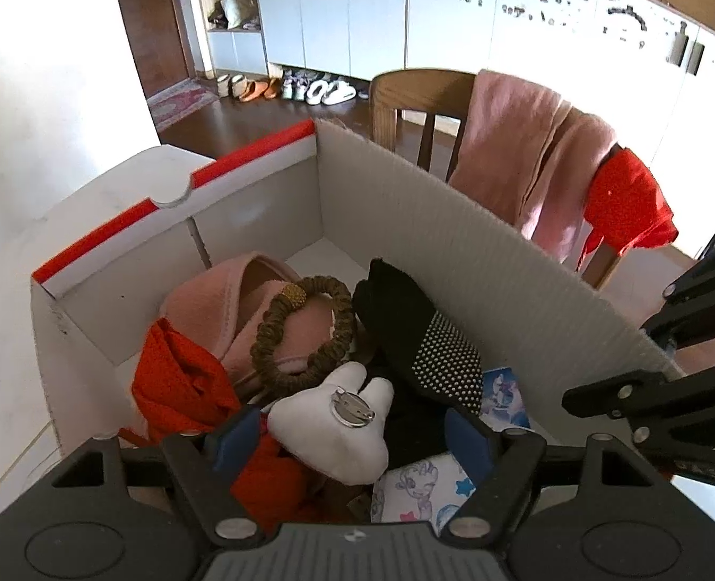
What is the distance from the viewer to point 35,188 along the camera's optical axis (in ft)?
2.728

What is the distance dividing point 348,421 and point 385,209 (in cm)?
14.0

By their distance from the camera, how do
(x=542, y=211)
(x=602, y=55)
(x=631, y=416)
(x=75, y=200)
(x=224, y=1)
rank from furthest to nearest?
(x=224, y=1) > (x=602, y=55) > (x=542, y=211) > (x=75, y=200) > (x=631, y=416)

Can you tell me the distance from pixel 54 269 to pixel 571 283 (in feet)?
0.876

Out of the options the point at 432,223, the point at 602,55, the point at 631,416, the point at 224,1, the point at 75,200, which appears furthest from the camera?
the point at 224,1

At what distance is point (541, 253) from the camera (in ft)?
0.545

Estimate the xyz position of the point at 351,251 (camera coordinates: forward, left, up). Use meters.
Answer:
(0.307, 0.004, 0.030)

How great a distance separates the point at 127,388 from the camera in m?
0.239

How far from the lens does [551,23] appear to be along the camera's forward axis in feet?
3.808

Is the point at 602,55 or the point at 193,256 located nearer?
the point at 193,256

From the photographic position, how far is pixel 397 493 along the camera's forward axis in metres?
0.164

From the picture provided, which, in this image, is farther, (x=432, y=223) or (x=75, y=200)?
(x=75, y=200)

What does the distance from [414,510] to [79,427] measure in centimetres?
15.4

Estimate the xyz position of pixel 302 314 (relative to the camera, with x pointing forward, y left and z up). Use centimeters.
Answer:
(22.7, 3.2, -1.4)

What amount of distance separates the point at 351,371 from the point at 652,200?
0.426 m

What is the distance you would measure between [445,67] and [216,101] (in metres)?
1.517

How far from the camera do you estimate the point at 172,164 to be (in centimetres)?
42.6

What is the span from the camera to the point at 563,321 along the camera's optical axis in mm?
172

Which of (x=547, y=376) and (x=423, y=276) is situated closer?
(x=547, y=376)

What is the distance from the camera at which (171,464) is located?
7.6 centimetres

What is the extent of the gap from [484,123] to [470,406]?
0.457 m

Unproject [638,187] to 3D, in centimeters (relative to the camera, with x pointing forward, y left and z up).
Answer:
(38.1, -33.9, 13.0)

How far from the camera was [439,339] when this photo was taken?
0.697 ft
